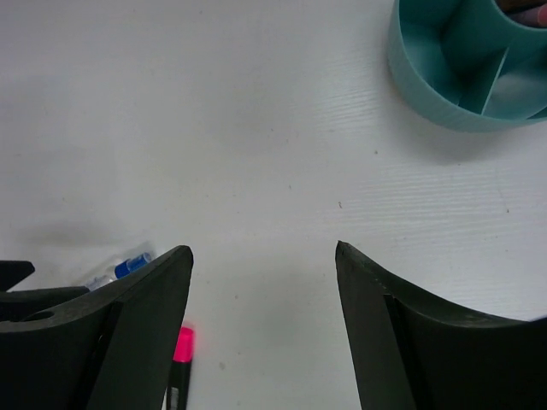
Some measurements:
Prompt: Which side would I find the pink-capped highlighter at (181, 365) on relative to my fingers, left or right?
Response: left

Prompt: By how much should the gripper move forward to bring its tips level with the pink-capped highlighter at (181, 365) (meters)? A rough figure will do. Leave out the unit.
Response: 0.02

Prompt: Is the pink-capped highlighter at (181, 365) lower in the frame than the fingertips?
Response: yes

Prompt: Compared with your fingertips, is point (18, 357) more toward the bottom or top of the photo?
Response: bottom

